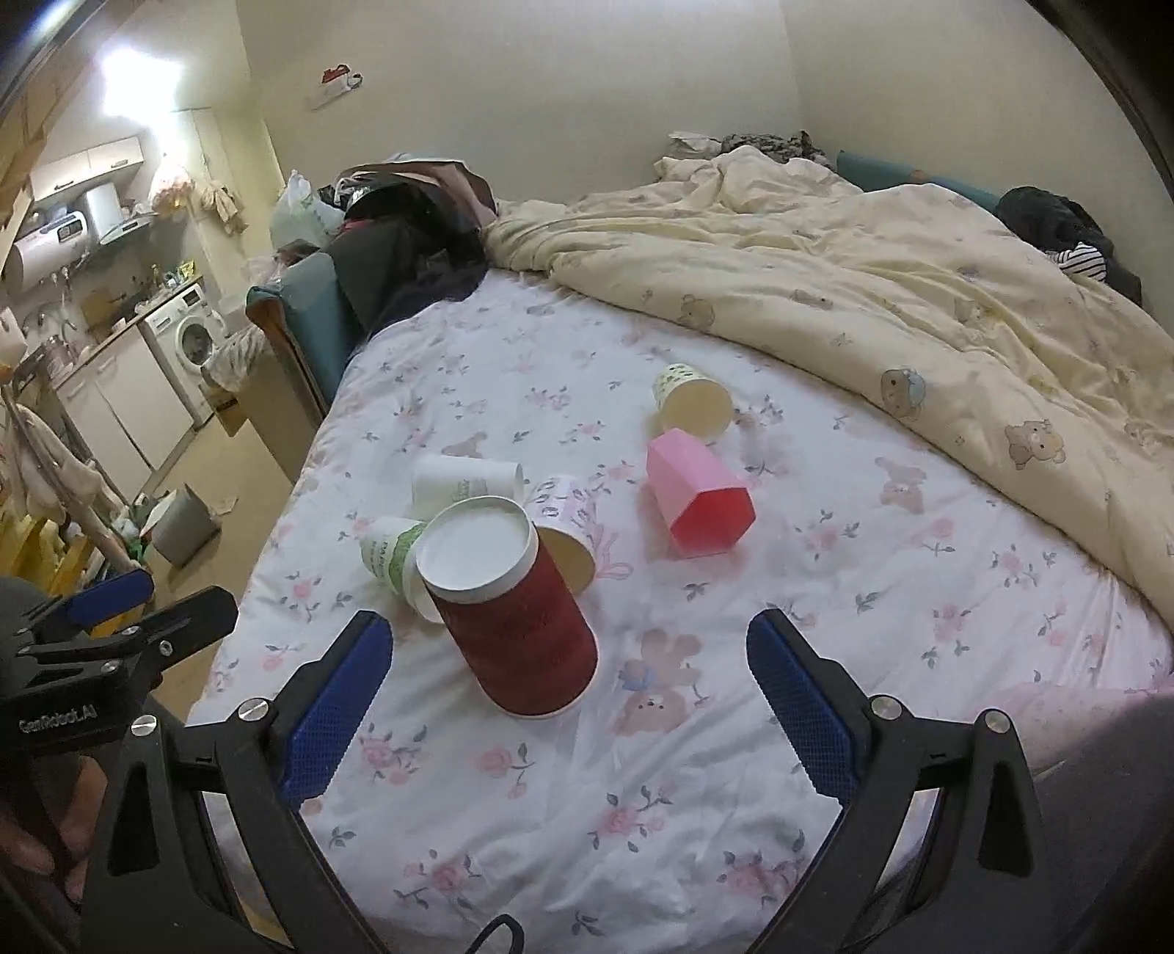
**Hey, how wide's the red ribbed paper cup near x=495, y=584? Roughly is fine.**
Somewhere near 0.06 meters.

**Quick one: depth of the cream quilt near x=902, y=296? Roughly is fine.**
The depth is 0.45 meters.

